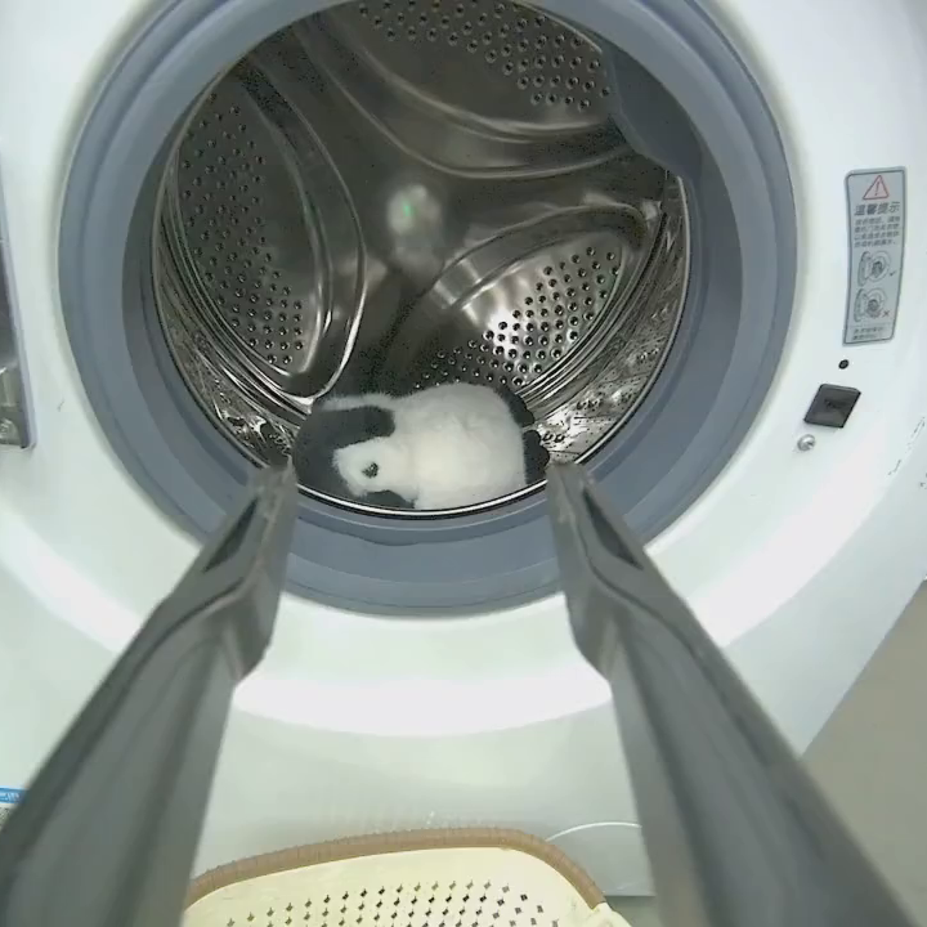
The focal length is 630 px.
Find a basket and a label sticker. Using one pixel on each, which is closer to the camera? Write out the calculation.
Basket: pixel (478, 877), depth ≈ 43.7 cm
Label sticker: pixel (873, 184), depth ≈ 26.5 cm
Compare the depths: 26.5 < 43.7
Closer: label sticker
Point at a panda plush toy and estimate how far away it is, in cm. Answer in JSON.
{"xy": [433, 448], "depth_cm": 51.4}
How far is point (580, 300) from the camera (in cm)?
64.8
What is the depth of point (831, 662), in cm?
38.0
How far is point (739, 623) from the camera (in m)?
0.36
